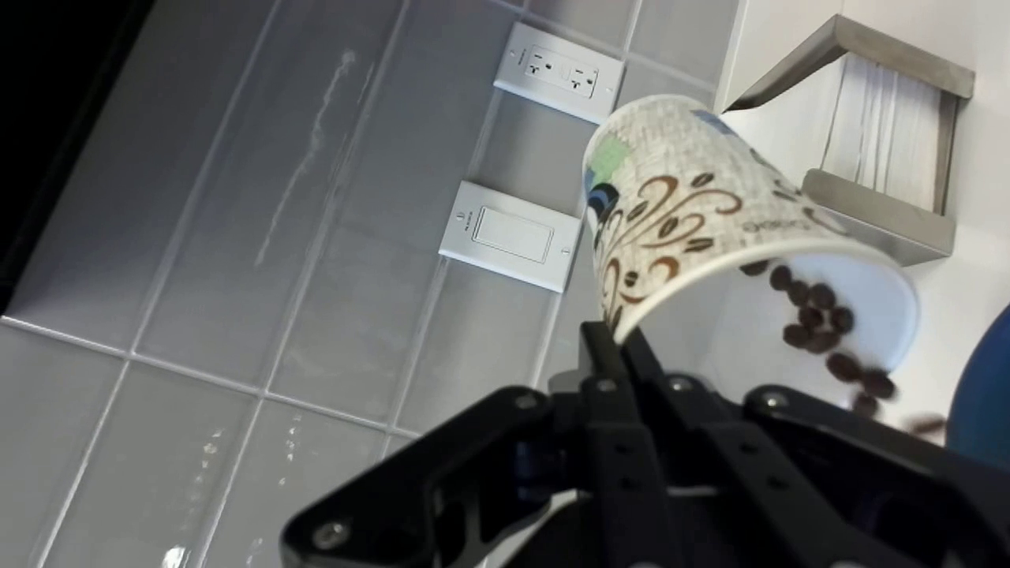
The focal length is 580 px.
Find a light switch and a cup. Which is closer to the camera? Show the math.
Light switch: pixel (510, 233), depth ~ 51.8 cm
Cup: pixel (699, 214), depth ~ 15.2 cm
Compare the depths: 15.2 < 51.8
Answer: cup
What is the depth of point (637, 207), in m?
0.171
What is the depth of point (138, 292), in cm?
47.2
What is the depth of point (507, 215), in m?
0.521
